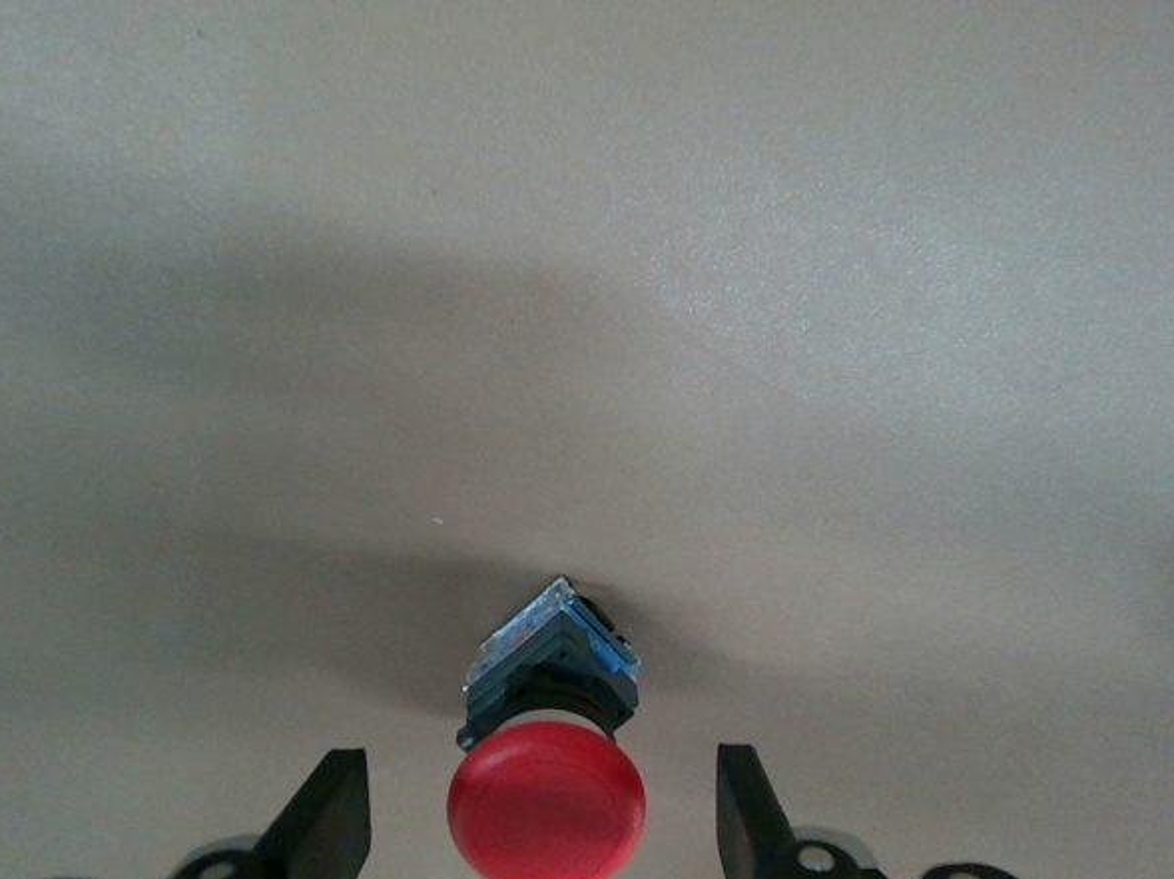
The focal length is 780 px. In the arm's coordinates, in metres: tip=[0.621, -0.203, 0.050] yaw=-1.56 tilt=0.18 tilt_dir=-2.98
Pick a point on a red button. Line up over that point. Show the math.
Red button: pixel (549, 810)
Spot straight below the gripper: (543, 779)
Gap right in the image: about 0.002 m
Gap up in the image: about 0.006 m, after correcting for the viewing angle (in raw pixels, the point is below the landing spot)
Image right, in the arm's axes = (cos(yaw), sin(yaw)) = (cos(-1.56), sin(-1.56)) = (0.011, -1.000)
Image up, in the arm's axes = (-sin(yaw), cos(yaw)) = (1.000, 0.011)
Move = gap right * image right + gap up * image up = 0.002 * (0.011, -1.000) + 0.006 * (1.000, 0.011) = (0.006, -0.002) m
New position = tip + move = (0.621, -0.203) + (0.006, -0.002) = (0.627, -0.205) m
Distance to move = sqrt(0.006^2 + (-0.002)^2) = 0.006 m
Lined up already (within 0.02 m)? 0.006 < 0.02, so yes
